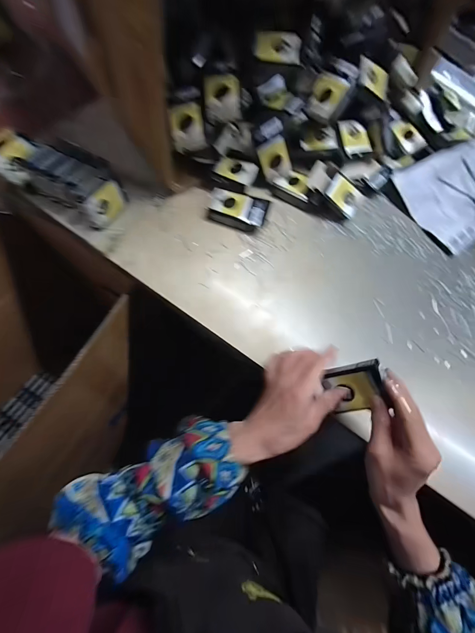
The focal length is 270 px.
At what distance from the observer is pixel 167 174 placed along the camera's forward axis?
434 mm

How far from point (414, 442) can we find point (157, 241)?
430 millimetres

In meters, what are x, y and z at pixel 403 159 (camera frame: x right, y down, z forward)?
(0.329, -0.312, 0.544)

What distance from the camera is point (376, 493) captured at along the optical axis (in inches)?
11.66

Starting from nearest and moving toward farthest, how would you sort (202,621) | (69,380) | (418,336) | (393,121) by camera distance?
1. (202,621)
2. (69,380)
3. (418,336)
4. (393,121)

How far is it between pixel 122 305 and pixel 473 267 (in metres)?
0.601

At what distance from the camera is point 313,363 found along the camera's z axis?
1.053ft

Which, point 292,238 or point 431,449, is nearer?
point 431,449

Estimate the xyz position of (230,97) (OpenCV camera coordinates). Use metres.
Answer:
(-0.010, -0.316, 0.396)

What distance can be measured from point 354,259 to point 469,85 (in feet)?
1.872

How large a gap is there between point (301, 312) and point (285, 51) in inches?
14.78

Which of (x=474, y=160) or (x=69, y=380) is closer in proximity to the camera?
(x=69, y=380)

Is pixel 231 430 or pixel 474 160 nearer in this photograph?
pixel 231 430

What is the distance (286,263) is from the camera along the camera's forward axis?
46.1 centimetres

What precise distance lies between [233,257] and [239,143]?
7.80 inches

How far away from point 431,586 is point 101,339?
0.481 m

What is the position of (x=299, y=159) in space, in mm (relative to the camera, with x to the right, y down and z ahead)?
(120, -305, 533)

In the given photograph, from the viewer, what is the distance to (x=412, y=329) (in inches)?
17.60

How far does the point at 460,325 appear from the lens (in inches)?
17.77

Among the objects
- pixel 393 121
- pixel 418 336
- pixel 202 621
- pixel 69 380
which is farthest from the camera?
pixel 393 121

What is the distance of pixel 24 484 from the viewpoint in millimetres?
429

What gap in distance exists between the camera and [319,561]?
1.515 ft

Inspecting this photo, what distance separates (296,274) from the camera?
1.504 ft
